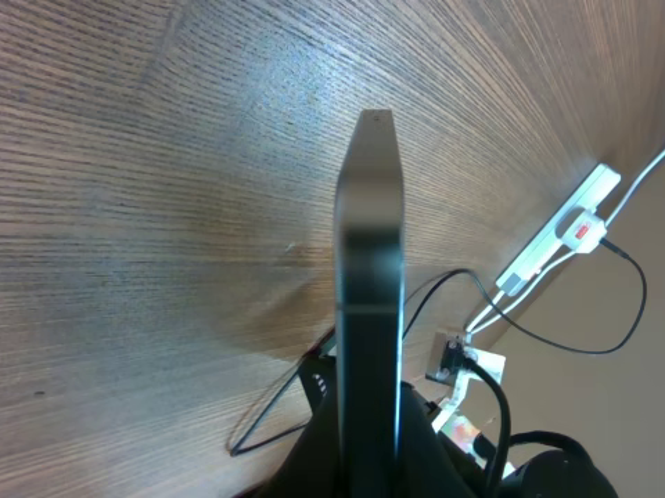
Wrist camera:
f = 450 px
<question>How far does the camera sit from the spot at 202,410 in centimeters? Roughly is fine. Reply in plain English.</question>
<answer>Along the camera's viewing axis, the spot at 202,410 is 31 centimeters out.</answer>
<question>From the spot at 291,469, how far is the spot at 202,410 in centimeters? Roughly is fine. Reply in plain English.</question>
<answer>A string stretched from the spot at 291,469 to the spot at 202,410 would measure 27 centimeters.</answer>
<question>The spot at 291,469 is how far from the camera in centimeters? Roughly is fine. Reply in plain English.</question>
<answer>Seen from the camera, the spot at 291,469 lies at a depth of 6 centimeters.</answer>
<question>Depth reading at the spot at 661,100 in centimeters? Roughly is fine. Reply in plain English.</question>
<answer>The range from the camera to the spot at 661,100 is 52 centimeters.</answer>
